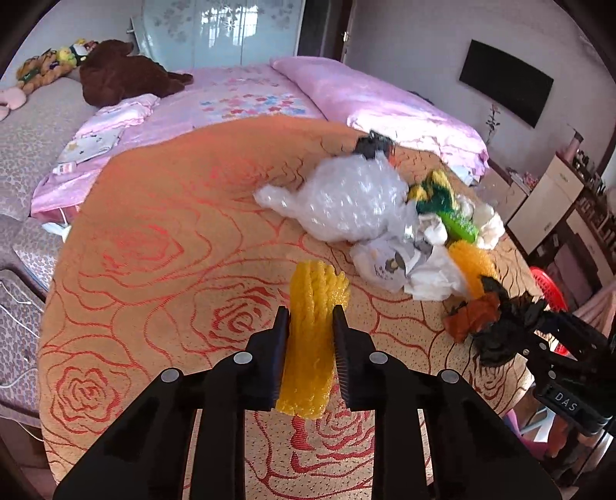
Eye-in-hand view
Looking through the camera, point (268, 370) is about 7.1 cm away.
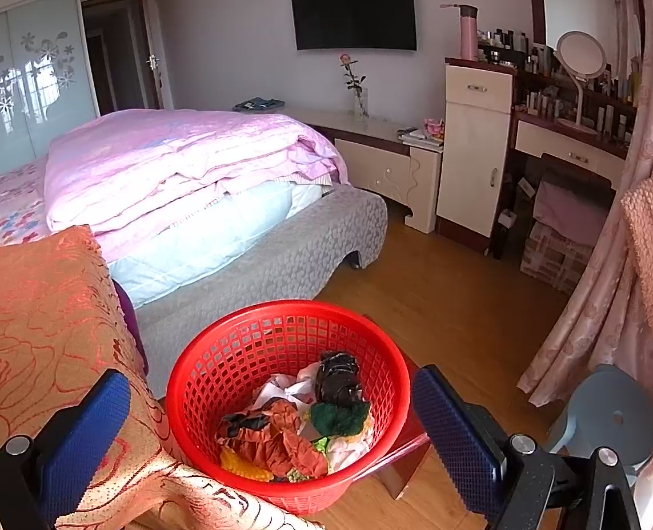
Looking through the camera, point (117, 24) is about 290.8 cm away.
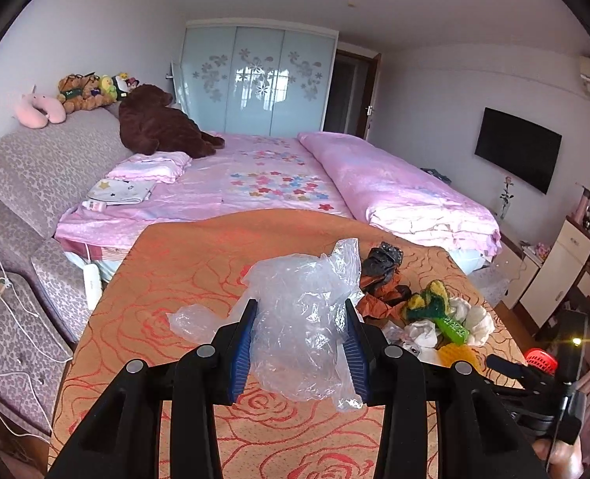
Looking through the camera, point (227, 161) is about 126.6 cm away.
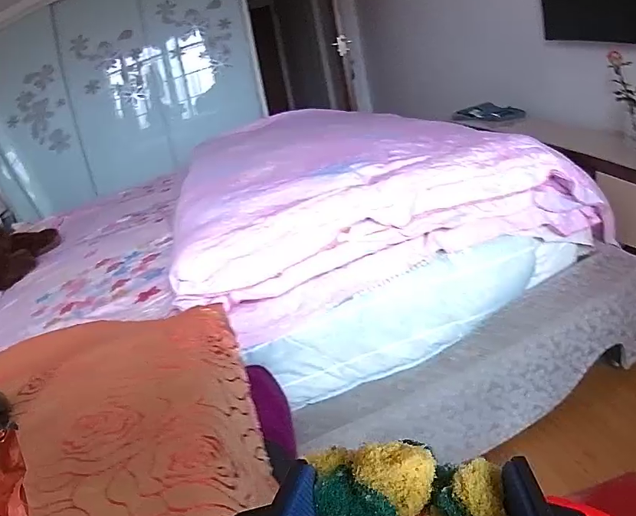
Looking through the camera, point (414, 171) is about 83.7 cm away.
